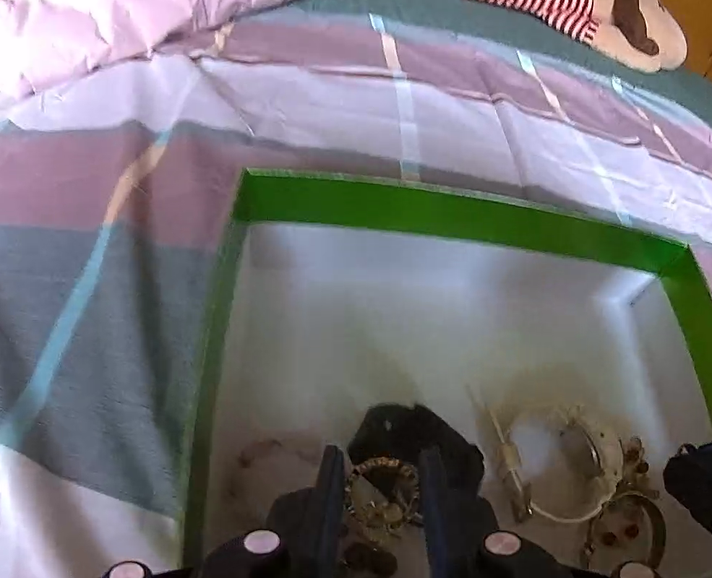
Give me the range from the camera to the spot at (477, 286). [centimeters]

27.5cm

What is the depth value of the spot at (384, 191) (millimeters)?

219mm

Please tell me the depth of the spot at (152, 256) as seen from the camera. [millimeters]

259mm

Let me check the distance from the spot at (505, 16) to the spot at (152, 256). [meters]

0.824m

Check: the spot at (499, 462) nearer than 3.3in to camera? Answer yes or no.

no

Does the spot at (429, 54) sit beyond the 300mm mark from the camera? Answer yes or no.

yes

